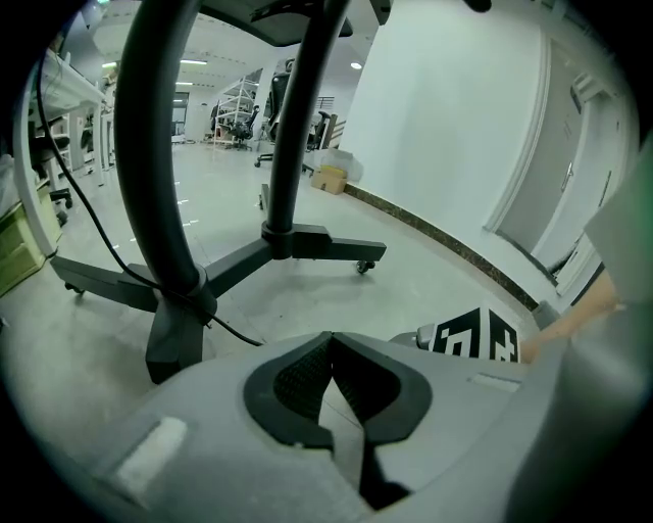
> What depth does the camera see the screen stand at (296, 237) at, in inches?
11.8in
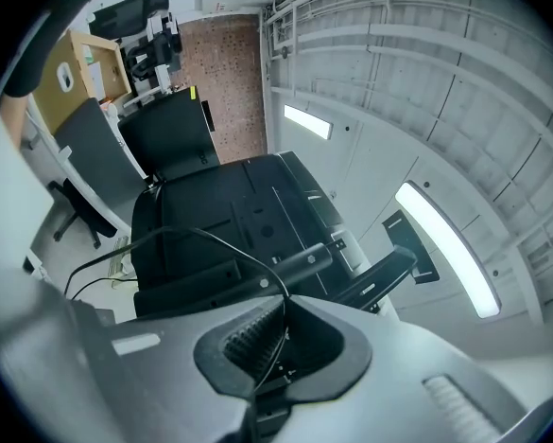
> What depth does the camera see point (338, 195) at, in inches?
82.8in
